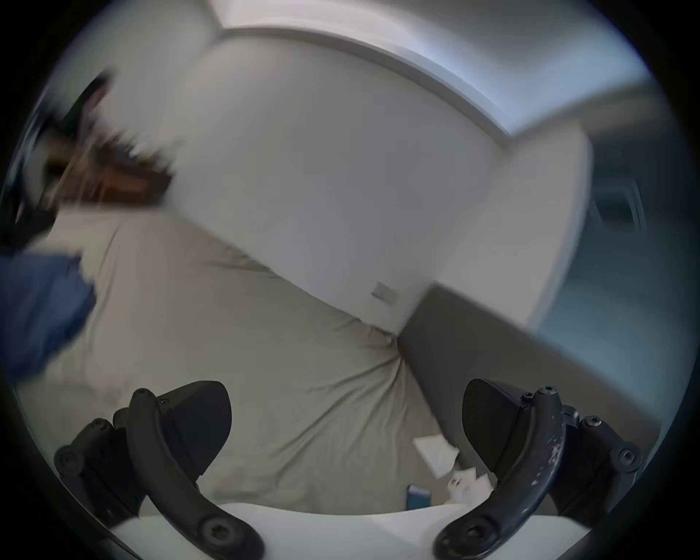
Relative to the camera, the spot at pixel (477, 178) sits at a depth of 1.22 m.
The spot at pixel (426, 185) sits 1.24 m from the camera.
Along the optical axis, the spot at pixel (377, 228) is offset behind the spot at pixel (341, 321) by 0.18 m.
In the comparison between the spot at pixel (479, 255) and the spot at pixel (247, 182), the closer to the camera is the spot at pixel (479, 255).
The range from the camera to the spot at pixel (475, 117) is 1.10 m.
